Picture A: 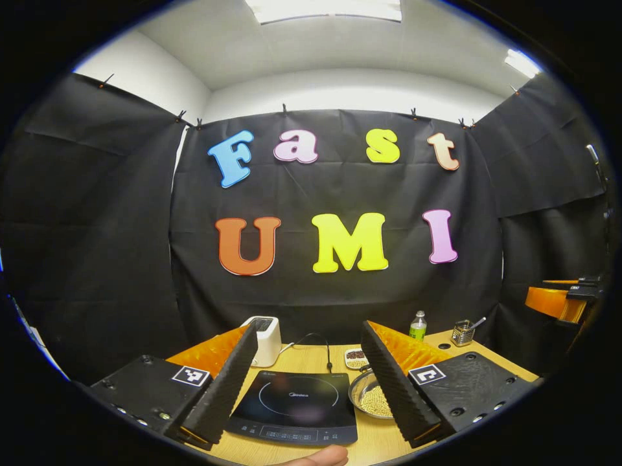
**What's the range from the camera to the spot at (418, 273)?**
That's 83.8 cm.

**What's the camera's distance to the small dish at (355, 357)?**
Depth: 59.9 cm.

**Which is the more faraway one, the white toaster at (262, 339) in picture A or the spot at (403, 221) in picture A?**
The spot at (403, 221) in picture A is deeper.

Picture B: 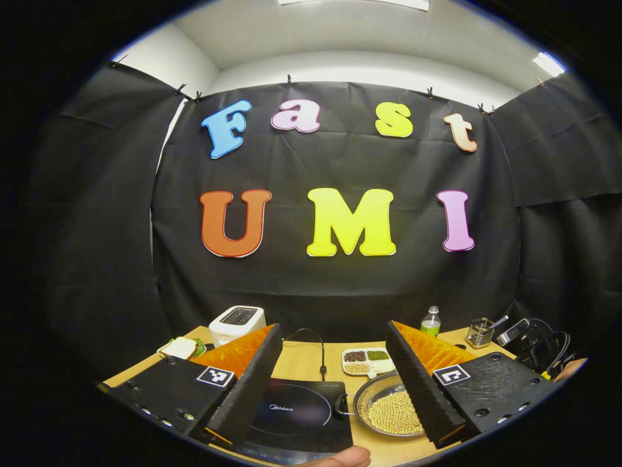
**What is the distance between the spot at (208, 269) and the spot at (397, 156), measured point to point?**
They're about 97.0 cm apart.

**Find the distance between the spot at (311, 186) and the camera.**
Approximately 79.6 cm.

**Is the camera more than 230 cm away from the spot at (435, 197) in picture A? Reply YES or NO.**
NO

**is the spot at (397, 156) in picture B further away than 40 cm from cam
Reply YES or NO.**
YES

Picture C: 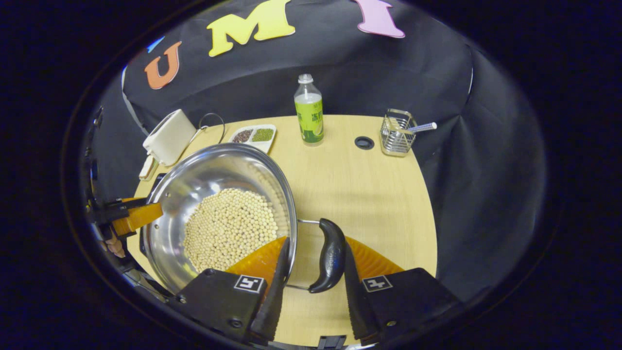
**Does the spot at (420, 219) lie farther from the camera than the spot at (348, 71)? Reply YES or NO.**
NO

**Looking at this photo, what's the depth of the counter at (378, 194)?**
It's 31.7 cm away.

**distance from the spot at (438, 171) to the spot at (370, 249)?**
~86.7 cm

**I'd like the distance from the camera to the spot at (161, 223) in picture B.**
Roughly 76.8 cm from the viewpoint.

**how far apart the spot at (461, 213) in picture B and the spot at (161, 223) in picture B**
Straight line: 131.5 cm.

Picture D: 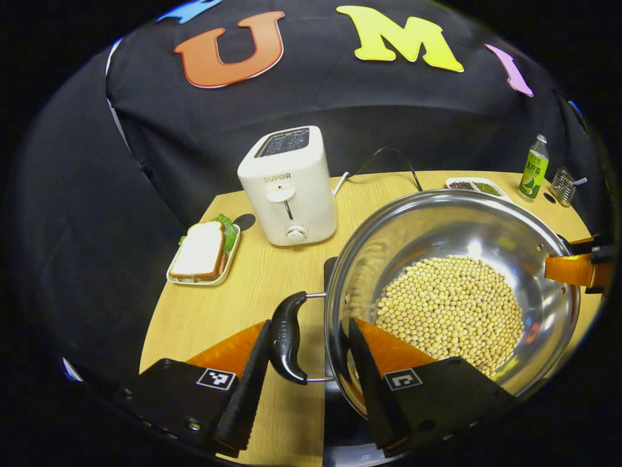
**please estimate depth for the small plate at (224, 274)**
30.0 cm from the camera.

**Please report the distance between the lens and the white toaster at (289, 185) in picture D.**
25.4 cm from the camera.

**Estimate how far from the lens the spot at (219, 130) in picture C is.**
Roughly 52.7 cm from the viewpoint.

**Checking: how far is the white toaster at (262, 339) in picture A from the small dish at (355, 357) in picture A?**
I'd say 33.6 cm.

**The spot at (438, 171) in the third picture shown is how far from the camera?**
Approximately 66.4 cm.

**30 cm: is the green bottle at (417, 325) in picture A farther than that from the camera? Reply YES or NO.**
YES

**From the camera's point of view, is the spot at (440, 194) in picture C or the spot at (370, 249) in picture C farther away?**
It's the spot at (440, 194) in picture C.

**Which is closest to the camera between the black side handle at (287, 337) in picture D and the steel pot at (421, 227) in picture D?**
Pretty sure it's the black side handle.

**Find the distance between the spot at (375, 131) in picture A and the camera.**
Estimated at 98.9 cm.

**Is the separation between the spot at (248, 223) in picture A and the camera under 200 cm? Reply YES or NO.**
YES

